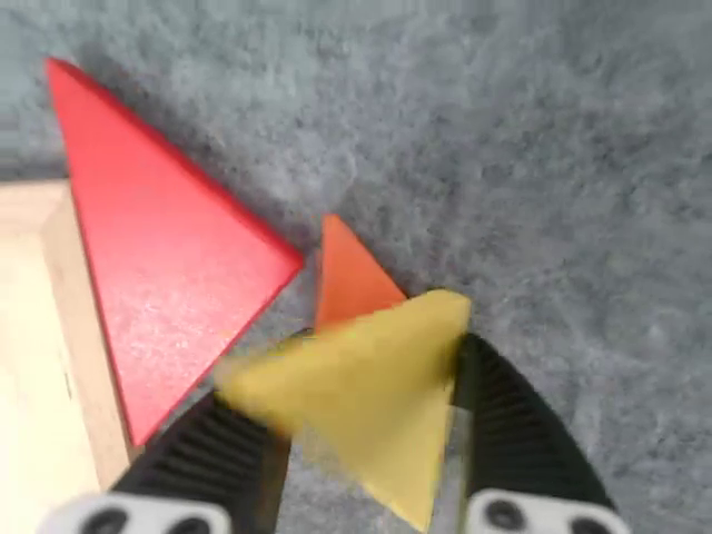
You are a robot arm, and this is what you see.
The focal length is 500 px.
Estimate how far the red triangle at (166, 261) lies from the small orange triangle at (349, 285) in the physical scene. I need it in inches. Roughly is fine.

2 inches

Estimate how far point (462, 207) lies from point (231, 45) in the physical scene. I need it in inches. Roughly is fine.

3 inches

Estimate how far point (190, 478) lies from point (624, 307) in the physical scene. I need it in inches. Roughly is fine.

4 inches

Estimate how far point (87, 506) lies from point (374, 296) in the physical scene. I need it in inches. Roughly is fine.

3 inches

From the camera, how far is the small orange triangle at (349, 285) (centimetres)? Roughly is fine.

13 centimetres

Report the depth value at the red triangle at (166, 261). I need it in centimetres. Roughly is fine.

12 centimetres

